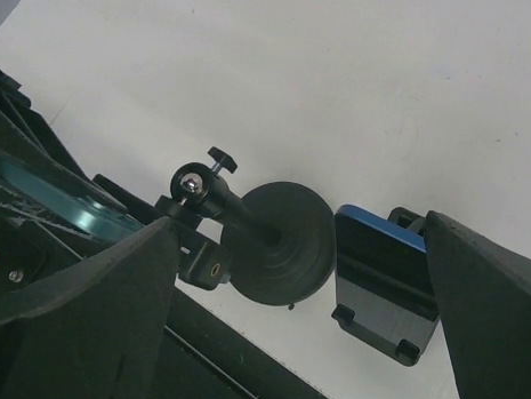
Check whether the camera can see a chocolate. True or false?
false
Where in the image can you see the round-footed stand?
<281, 246>
